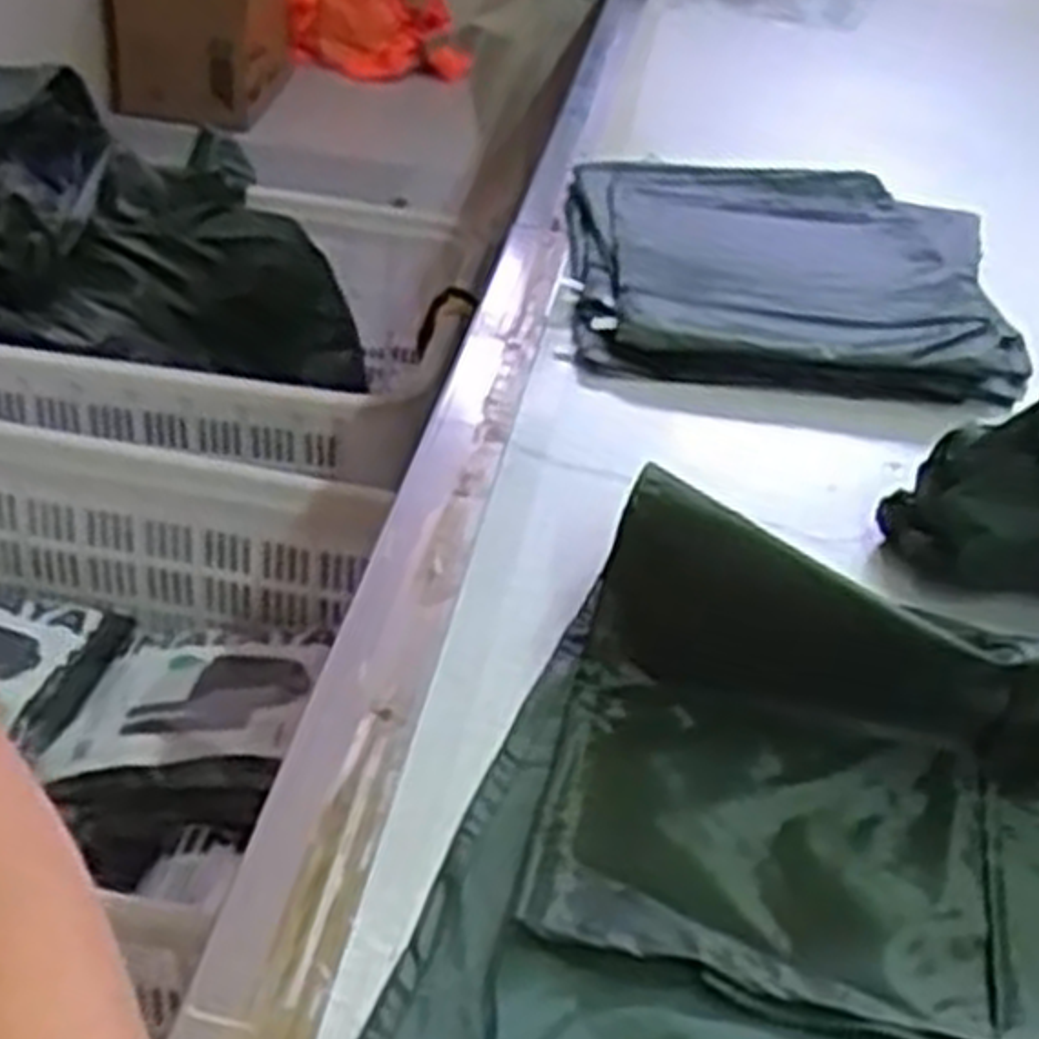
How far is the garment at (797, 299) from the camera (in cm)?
107.8
